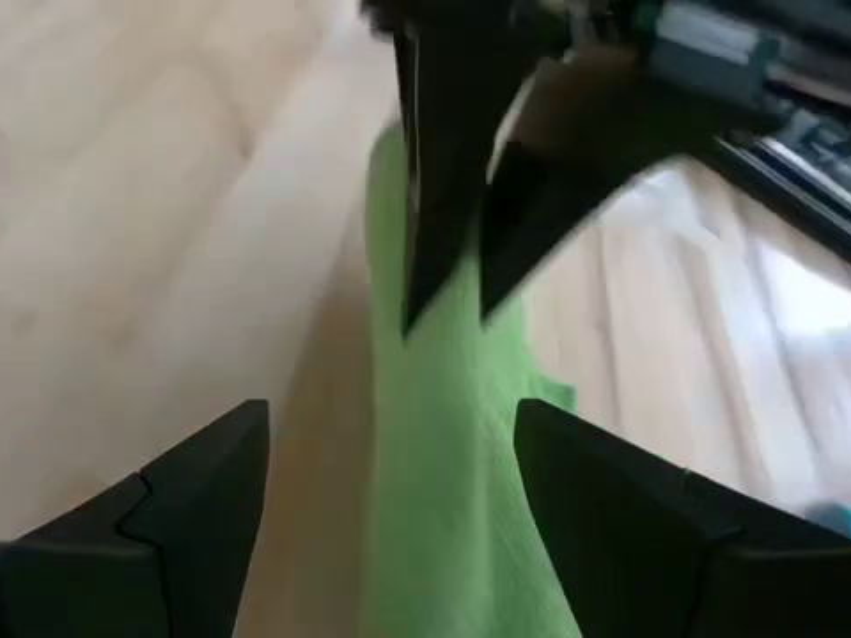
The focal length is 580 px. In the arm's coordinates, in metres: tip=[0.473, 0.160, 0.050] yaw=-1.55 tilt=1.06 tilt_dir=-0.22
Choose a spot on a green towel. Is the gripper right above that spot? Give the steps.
Green towel: pixel (440, 422)
Going straight down, the gripper lands at: (297, 516)
Offset right in the picture ≈ 0.015 m
Offset up in the picture ≈ 0.008 m
Picture right, in the arm's axes = (cos(yaw), sin(yaw)) = (cos(-1.55), sin(-1.55)) = (0.021, -1.000)
Picture up, in the arm's axes = (-sin(yaw), cos(yaw)) = (1.000, 0.021)
Move = offset right · picture right + offset up · picture up = 0.015 · (0.021, -1.000) + 0.008 · (1.000, 0.021) = (0.008, -0.015) m
Goal = tip + move = (0.473, 0.160) + (0.008, -0.015) = (0.481, 0.145) m
Length of the move = √(0.008² + (-0.015)²) = 0.017 m
Lined up (within 0.02 m)? 0.017 < 0.02, so yes
